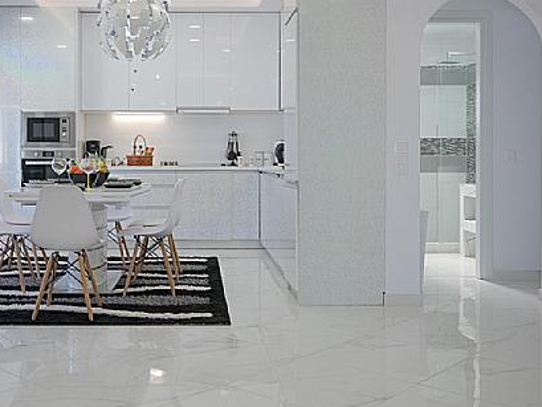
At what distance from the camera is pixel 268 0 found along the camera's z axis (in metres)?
8.90

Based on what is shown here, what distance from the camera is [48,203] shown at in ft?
16.5

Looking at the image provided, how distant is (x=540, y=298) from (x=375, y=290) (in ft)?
4.17

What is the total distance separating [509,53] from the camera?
280 inches

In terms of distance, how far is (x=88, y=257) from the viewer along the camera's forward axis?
5.88 meters

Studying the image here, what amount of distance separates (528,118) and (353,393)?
421 centimetres

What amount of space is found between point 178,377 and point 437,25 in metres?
5.76

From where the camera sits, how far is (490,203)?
715 centimetres

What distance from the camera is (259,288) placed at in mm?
6557

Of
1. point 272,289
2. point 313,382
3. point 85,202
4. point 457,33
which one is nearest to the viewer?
point 313,382

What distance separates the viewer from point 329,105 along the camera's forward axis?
228 inches

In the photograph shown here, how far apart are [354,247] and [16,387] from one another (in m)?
2.86

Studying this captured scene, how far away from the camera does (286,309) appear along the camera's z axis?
5688 mm

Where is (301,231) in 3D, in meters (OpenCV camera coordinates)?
(0.21, 0.19, 5.83)

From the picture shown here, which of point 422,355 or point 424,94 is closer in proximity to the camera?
point 422,355

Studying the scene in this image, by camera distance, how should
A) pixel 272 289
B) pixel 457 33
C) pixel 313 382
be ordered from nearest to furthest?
pixel 313 382
pixel 272 289
pixel 457 33

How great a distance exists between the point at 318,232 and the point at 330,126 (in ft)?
2.46

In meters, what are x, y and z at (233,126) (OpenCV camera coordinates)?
(-0.45, -0.94, 10.01)

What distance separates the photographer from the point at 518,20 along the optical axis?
23.4 feet

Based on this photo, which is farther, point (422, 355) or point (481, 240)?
point (481, 240)

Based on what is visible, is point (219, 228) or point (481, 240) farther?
point (219, 228)

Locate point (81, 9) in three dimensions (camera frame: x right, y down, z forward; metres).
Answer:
(-2.13, -2.18, 9.09)

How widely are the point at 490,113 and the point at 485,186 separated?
0.62 m
